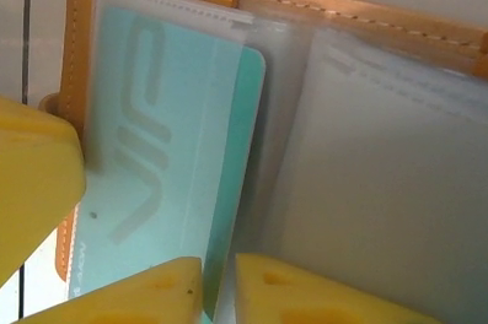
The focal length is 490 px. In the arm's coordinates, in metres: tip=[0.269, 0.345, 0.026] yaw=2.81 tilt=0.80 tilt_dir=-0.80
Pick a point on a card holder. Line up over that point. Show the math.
Card holder: at (423, 172)
Spot straight below the gripper: (228, 274)
Gap right in the image ≈ 0.036 m
Gap up in the image ≈ 0.026 m
Image right, in the arm's axes = (cos(yaw), sin(yaw)) = (cos(2.81), sin(2.81)) = (-0.946, 0.326)
Image up, in the arm's axes = (-sin(yaw), cos(yaw)) = (-0.326, -0.946)
Move = gap right × image right + gap up × image up = 0.036 × (-0.946, 0.326) + 0.026 × (-0.326, -0.946) = (-0.043, -0.013) m
Goal = tip + move = (0.269, 0.345) + (-0.043, -0.013) = (0.226, 0.332) m
Length of the move = √((-0.043)² + (-0.013)²) = 0.045 m
Lined up before the move (within 0.02 m)? 0.045 ≥ 0.02, so no
